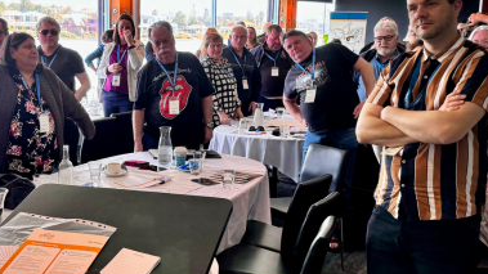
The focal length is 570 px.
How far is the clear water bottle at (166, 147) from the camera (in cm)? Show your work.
Edges: (166, 126), (165, 169)
Real size: about 26.3 cm
Size in pixels = sqrt((166 - 165)^2 + (169 - 126)^2) = 43 px
Distance = focal length * real size / size in pixels = 570 * 26.3 / 43 = 348.6 cm
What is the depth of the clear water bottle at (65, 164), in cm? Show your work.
Edges: (66, 144), (64, 184)
Real size: about 20.4 cm
Size in pixels = sqrt((66 - 64)^2 + (184 - 144)^2) = 40 px
Distance = focal length * real size / size in pixels = 570 * 20.4 / 40 = 290.7 cm
